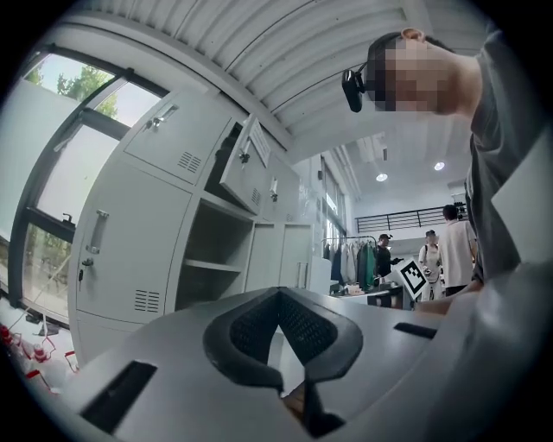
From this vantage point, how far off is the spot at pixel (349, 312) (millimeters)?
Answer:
62 mm
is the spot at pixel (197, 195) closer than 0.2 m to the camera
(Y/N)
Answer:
N
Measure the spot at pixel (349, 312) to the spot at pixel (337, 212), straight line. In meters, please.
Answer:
4.89 m
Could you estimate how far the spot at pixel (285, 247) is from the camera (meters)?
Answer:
0.51 m
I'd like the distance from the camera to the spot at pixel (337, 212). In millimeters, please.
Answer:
4425 mm
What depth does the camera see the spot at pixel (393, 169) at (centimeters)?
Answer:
397 cm
